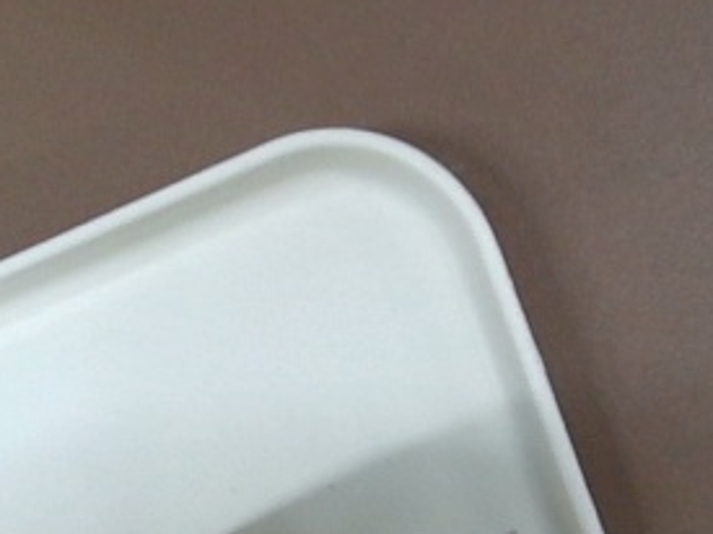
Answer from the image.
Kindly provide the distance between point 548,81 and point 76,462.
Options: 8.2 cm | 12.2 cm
12.2 cm
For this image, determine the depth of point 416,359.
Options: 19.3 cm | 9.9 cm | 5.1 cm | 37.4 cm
19.3 cm
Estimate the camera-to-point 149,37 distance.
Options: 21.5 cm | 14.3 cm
21.5 cm
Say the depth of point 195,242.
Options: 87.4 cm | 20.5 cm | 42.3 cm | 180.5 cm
20.5 cm
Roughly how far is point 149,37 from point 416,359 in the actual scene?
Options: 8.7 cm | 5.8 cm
8.7 cm
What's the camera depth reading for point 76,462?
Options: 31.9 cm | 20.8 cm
20.8 cm
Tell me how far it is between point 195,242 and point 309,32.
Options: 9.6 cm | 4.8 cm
4.8 cm
